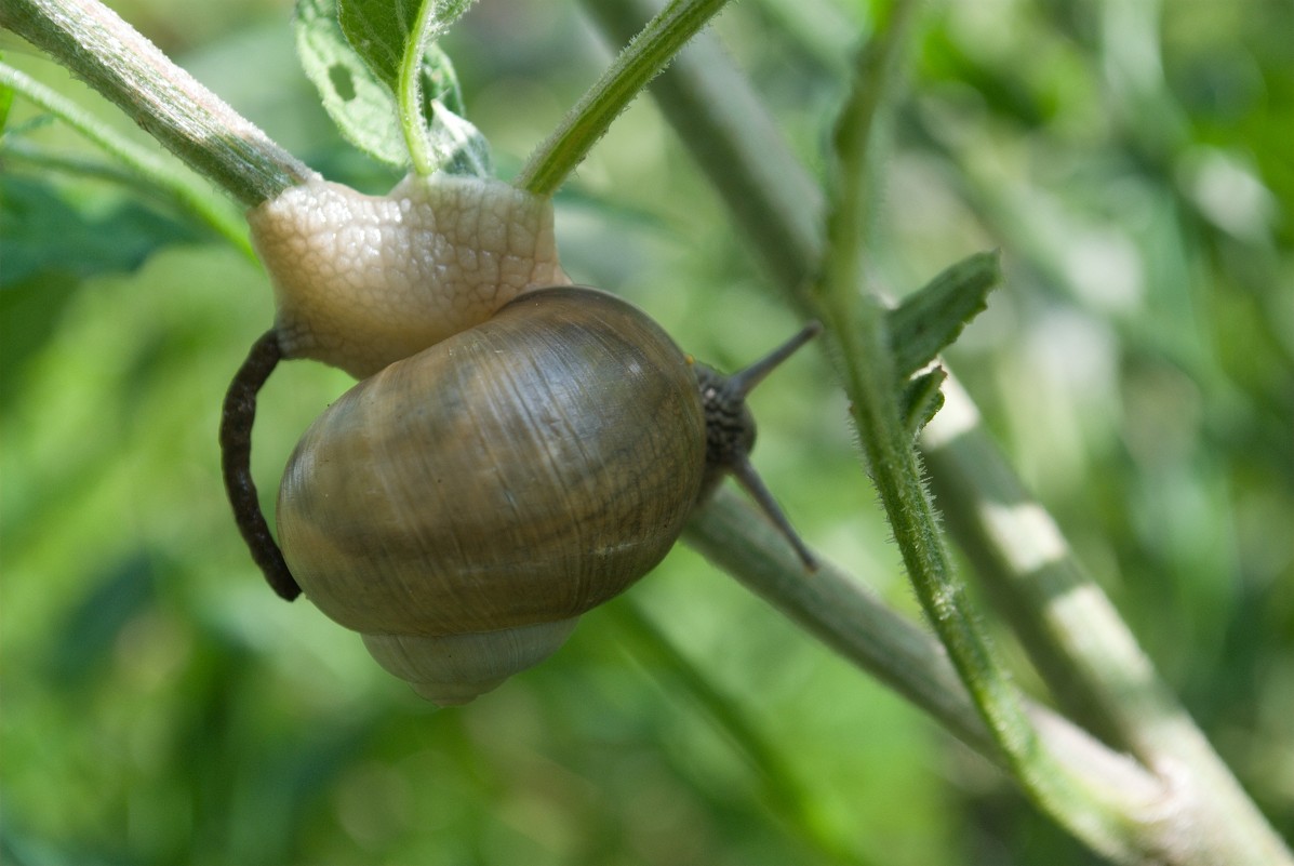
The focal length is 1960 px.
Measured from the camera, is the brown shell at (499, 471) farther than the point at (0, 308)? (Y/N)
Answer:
N
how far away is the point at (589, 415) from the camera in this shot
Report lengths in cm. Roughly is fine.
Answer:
about 14cm
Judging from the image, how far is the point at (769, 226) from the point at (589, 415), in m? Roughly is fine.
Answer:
about 0.04m
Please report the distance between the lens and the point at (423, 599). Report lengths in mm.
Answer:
about 137mm
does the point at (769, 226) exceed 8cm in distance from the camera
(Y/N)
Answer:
Y
